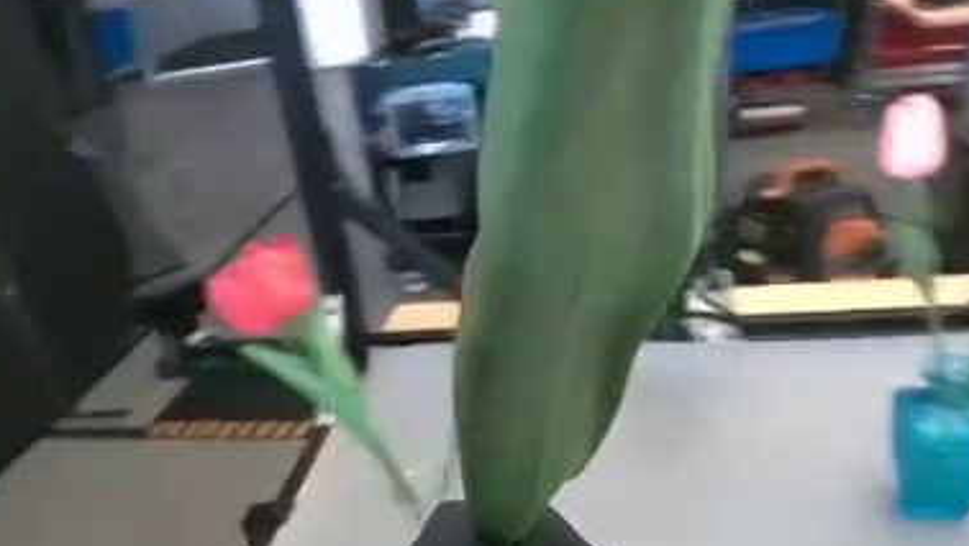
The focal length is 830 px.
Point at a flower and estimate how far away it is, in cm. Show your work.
Pixel: (262, 293)
Endpoints: (237, 257), (294, 320)
Apparent size = sqrt((294 - 237)**2 + (320 - 257)**2) = 85 px
True size ~ 5.2 cm
Distance from the camera = focal length * true size / apparent size = 830 * 5.2 / 85 = 50.8 cm
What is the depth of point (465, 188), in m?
3.033
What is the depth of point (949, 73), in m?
3.528
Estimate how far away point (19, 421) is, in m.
2.670
